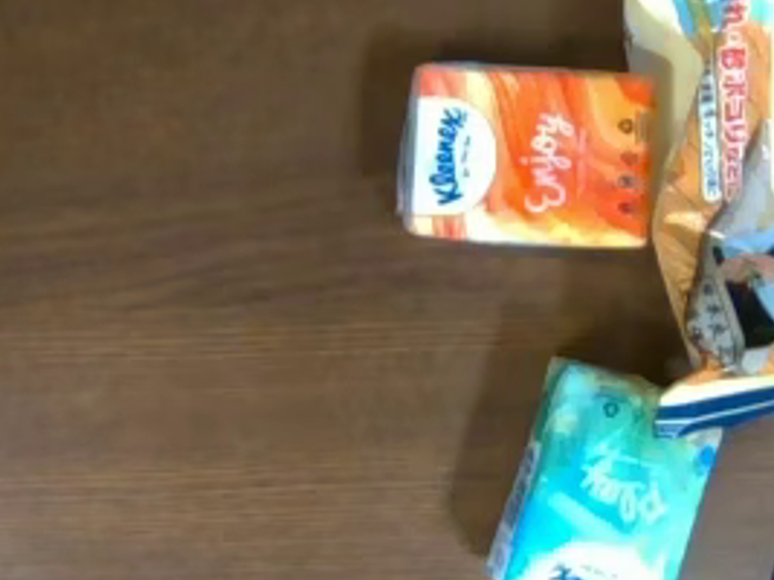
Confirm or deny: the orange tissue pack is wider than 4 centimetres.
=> Yes.
